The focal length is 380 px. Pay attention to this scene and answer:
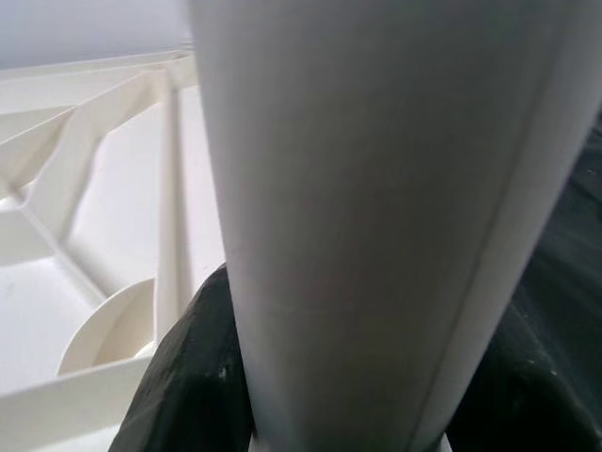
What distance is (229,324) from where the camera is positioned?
6.3cm

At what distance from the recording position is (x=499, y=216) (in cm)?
5.4

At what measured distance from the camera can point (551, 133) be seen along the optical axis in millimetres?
56

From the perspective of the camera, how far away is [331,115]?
46 millimetres

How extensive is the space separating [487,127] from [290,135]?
0.080 ft

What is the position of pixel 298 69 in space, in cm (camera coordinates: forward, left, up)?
(4.5, 0.0, 1.8)

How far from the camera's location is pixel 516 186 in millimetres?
54

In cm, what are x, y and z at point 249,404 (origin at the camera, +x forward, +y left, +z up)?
(6.4, 0.9, -3.1)

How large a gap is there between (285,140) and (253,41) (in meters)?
0.01

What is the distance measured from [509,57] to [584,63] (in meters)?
0.01

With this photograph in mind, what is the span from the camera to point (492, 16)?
0.04 metres

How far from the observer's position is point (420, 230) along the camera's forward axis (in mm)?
51

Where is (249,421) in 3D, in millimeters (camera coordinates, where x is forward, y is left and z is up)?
(64, 9, -34)

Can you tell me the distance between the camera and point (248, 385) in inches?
2.46

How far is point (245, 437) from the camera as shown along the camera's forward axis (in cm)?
6.3

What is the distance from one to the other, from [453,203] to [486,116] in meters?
0.01

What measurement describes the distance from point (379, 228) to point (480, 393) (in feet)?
0.10
